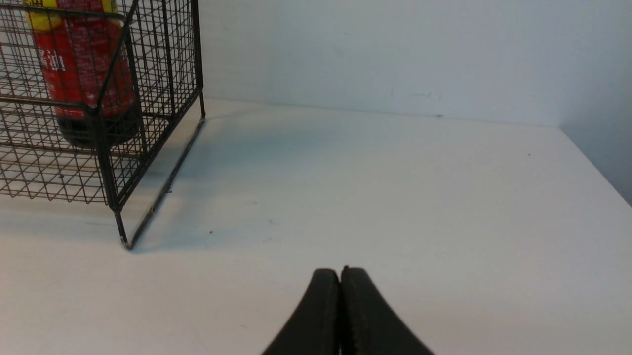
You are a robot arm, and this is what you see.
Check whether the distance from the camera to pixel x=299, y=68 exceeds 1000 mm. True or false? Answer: False
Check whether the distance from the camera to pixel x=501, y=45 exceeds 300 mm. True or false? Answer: True
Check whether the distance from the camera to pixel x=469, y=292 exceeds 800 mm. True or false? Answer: False
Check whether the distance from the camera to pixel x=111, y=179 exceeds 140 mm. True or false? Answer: True
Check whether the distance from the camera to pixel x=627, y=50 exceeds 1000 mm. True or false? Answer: False
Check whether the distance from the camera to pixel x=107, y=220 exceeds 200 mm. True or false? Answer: True
